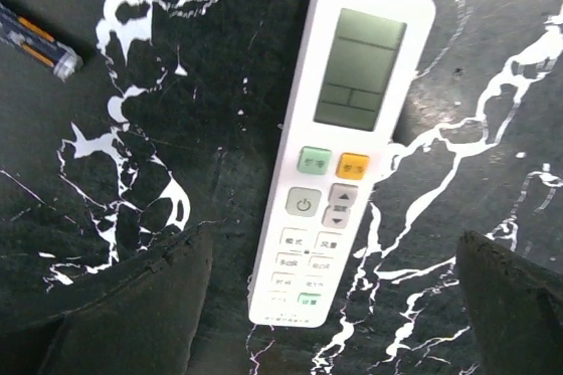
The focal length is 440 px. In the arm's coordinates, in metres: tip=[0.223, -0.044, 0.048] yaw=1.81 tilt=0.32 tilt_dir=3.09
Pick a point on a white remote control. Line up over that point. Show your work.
White remote control: at (372, 15)
Where the gripper would land: (328, 208)
Offset right in the picture: about 0.015 m
Offset up in the picture: about 0.068 m
Picture right, in the arm's axes = (cos(yaw), sin(yaw)) = (cos(1.81), sin(1.81)) = (-0.237, 0.972)
Picture up, in the arm's axes = (-sin(yaw), cos(yaw)) = (-0.972, -0.237)
Move = offset right * picture right + offset up * picture up = 0.015 * (-0.237, 0.972) + 0.068 * (-0.972, -0.237) = (-0.070, -0.002) m
Target = tip + move = (0.223, -0.044) + (-0.070, -0.002) = (0.153, -0.046) m
Length of the move = sqrt((-0.070)^2 + (-0.002)^2) = 0.070 m
Lined up to begin with (within 0.02 m)? 0.070 >= 0.02, so no
